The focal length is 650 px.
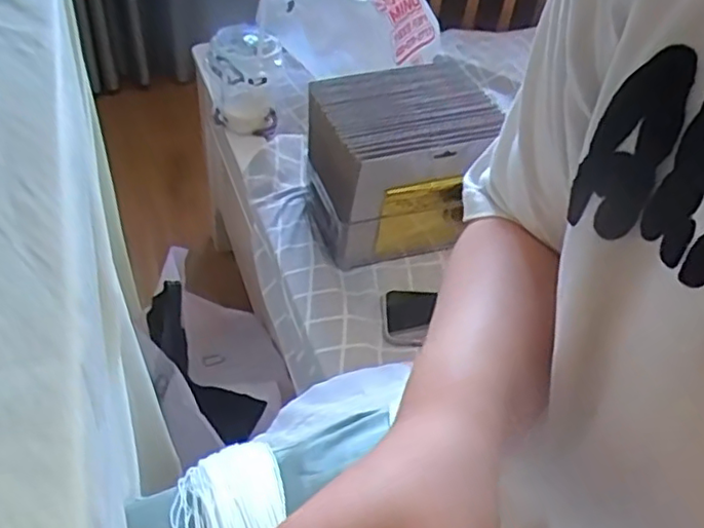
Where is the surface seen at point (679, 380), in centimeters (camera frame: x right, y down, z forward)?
(11.3, 4.0, 22.4)

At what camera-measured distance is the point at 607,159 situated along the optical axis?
0.240 m

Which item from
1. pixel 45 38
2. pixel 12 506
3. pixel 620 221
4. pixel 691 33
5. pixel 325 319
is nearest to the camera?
pixel 12 506

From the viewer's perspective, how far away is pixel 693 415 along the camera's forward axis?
0.725ft

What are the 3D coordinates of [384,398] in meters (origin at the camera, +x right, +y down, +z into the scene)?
(0.028, 0.116, 0.562)

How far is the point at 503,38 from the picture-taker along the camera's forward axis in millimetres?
1333

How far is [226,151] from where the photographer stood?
92.3 cm

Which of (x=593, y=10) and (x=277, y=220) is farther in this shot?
(x=277, y=220)

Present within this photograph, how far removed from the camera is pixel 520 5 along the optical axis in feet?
5.144

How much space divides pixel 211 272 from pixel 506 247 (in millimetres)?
1030

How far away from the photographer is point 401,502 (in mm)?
204

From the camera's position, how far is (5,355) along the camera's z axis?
200 millimetres

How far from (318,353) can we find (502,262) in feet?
1.089

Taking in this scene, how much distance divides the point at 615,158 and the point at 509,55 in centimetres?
110.1

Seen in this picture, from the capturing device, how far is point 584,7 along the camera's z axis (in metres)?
0.259

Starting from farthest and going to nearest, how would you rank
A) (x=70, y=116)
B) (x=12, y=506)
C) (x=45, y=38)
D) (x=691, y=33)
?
(x=45, y=38)
(x=70, y=116)
(x=691, y=33)
(x=12, y=506)

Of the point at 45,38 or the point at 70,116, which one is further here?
the point at 45,38

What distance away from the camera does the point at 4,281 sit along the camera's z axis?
22.4 centimetres

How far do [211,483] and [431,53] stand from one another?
0.897m

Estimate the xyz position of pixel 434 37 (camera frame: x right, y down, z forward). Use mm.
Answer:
(139, -382, 1099)

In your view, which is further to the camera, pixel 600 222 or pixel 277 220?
pixel 277 220

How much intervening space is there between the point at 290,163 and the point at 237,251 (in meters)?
0.529

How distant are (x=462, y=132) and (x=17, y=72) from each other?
0.460m
